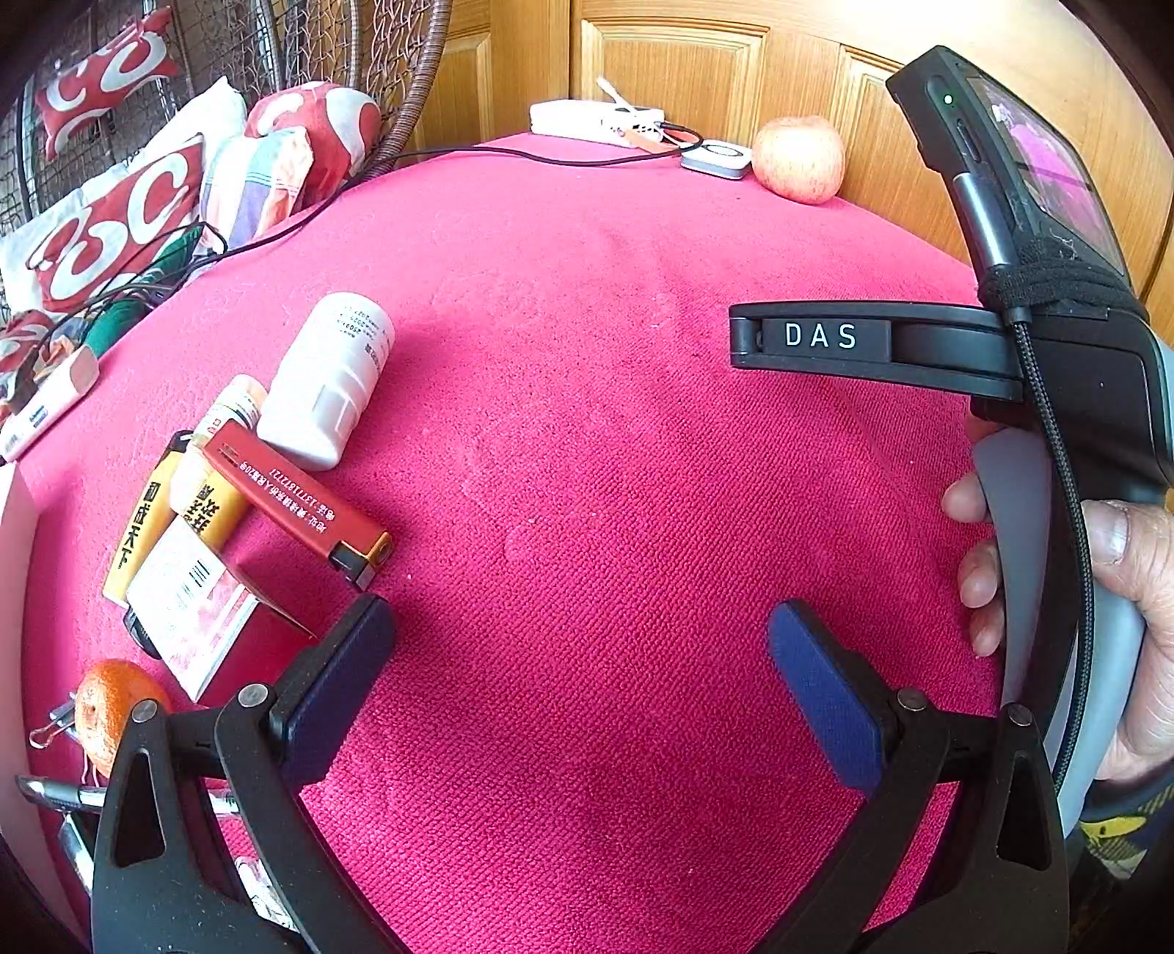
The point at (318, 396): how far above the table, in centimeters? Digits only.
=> 2.8
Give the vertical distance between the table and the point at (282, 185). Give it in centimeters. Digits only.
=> 3.7
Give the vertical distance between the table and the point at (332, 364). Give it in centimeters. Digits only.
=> 3.0
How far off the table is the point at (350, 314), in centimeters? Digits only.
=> 3.5
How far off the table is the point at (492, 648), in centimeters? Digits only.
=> 0.0
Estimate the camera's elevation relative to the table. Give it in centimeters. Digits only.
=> 11.6
